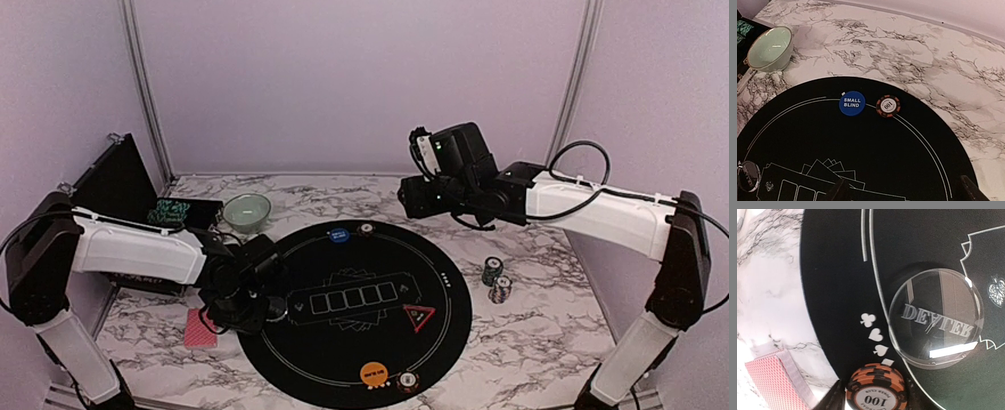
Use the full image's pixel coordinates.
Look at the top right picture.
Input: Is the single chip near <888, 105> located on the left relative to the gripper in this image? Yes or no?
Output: yes
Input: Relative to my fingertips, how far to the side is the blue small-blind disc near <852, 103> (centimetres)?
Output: Close to 8.6 cm left.
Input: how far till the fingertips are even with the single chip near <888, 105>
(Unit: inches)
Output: 8.8 in from the fingertips.
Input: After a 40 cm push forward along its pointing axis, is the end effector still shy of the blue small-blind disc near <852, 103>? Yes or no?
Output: no
